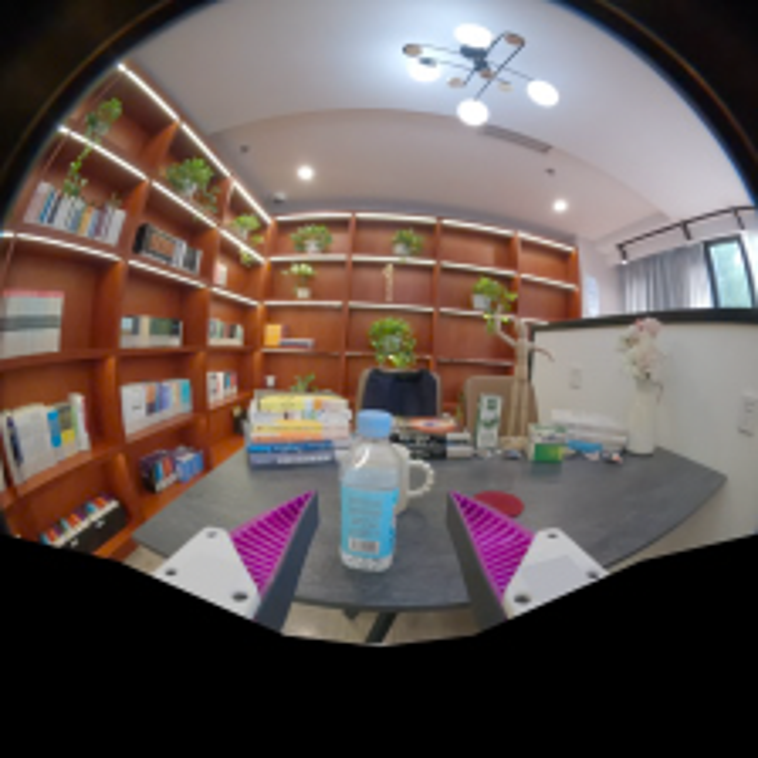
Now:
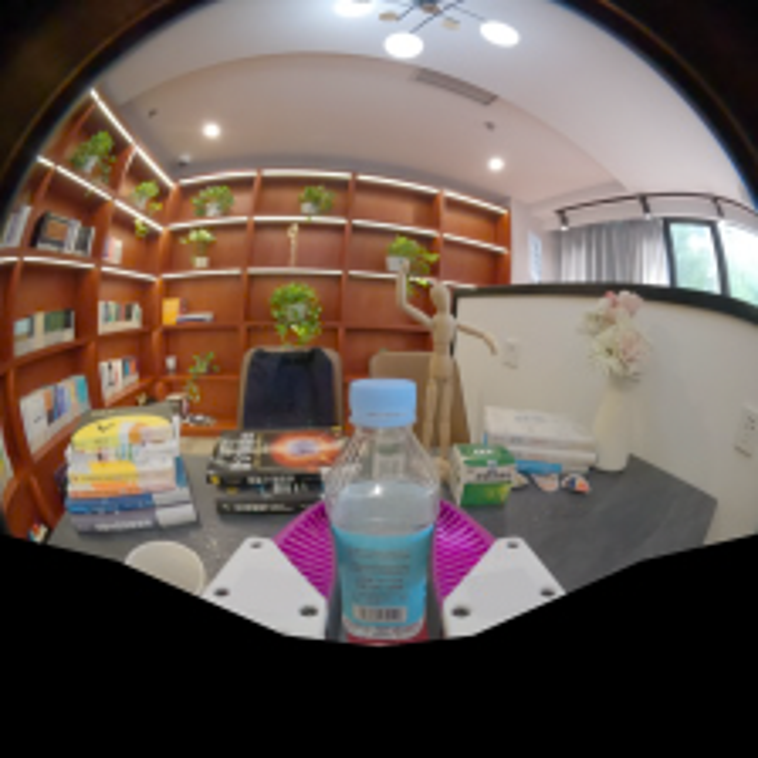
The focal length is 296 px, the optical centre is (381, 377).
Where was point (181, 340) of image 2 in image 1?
[281, 361]
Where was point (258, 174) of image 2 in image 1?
[353, 216]
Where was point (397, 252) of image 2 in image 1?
[481, 291]
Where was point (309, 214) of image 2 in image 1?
[402, 255]
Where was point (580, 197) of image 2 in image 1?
[634, 231]
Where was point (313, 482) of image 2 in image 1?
[441, 440]
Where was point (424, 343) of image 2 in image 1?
[506, 371]
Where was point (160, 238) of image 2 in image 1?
[262, 268]
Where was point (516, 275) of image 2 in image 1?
[585, 309]
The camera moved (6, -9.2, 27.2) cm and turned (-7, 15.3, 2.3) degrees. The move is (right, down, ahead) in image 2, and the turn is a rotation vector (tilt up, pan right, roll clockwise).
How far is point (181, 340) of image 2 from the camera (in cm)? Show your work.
Match in image 1: (281, 361)
Lens distortion: too large to triangulate
Depth by eye ≈ 214.1 cm
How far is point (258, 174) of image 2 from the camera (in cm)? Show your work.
Match in image 1: (353, 216)
Lens distortion: too large to triangulate
Depth by eye ≈ 180.6 cm
